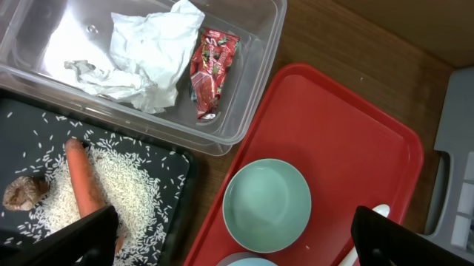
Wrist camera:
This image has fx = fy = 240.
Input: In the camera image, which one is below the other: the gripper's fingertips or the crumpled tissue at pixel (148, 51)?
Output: The gripper's fingertips
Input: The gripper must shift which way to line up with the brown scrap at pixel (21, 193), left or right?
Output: Left
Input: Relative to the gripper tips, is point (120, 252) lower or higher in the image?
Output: Lower
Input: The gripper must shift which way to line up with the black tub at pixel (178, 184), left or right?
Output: Left
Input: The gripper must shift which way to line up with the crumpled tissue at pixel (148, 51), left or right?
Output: Left
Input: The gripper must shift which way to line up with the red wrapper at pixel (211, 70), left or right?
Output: Left
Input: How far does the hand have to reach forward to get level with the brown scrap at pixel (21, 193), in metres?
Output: Around 0.136 m
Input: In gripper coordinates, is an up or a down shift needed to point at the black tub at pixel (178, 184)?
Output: Down
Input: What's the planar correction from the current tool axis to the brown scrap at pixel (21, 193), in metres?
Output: Left: 0.239 m and down: 0.104 m
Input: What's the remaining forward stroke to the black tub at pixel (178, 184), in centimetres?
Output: Around 19.3 cm
